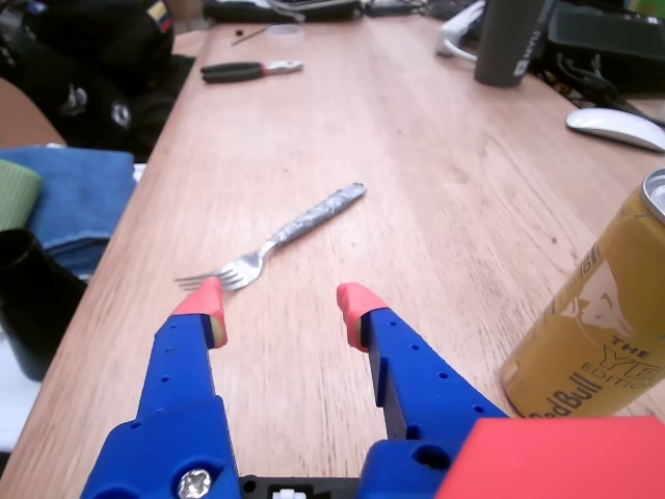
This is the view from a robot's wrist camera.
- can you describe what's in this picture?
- a gripper is reaching over a wooden table with a fork, a drink can, pliers and a computer mouse on it.
- Ranking the yellow can at column 602, row 322 and the point at column 522, row 393 by distance from the camera, which comes out farther?
- The point at column 522, row 393.
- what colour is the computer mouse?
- the computer mouse is white.
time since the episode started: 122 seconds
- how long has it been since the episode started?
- 122 seconds
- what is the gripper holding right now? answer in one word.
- nothing
